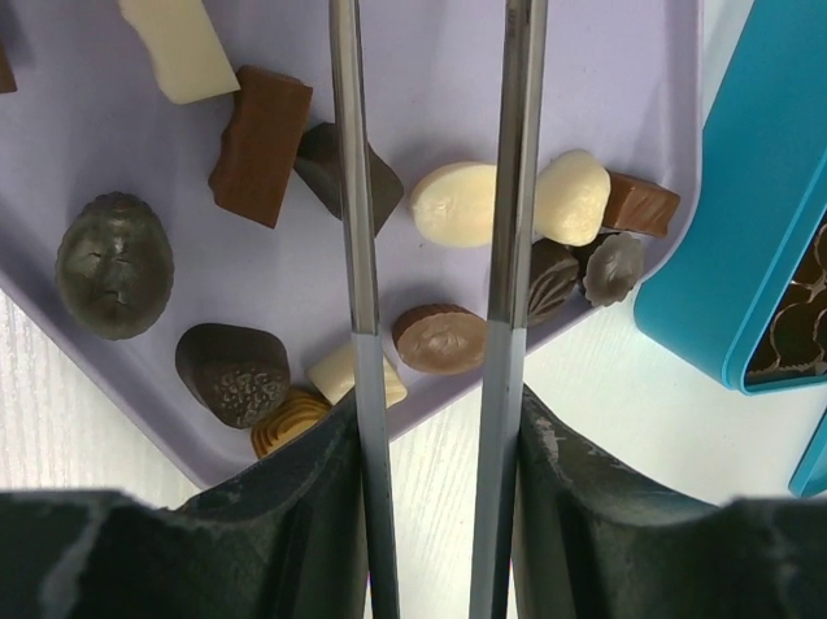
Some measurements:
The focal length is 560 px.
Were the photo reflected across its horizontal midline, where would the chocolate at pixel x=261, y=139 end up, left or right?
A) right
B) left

B)

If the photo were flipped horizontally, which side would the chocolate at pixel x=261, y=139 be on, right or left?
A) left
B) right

B)

